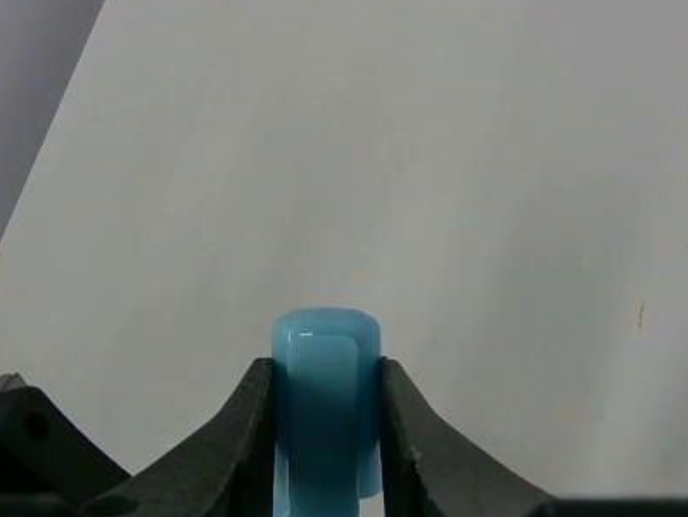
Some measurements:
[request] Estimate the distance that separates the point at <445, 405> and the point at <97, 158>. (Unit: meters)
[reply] It comes to 0.369 metres.
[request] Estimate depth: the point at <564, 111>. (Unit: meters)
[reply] It's roughly 0.396 metres from the lens.
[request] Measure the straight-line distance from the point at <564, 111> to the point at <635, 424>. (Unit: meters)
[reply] My estimate is 0.180 metres.
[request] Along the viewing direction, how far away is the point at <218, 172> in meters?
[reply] The depth is 0.503 metres.
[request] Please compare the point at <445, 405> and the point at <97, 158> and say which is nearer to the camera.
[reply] The point at <445, 405> is closest.
